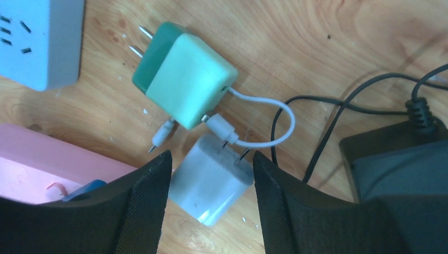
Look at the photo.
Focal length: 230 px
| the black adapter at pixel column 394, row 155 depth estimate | 0.10 m |
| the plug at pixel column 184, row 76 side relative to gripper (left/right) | Left |
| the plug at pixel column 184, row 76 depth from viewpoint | 0.12 m |
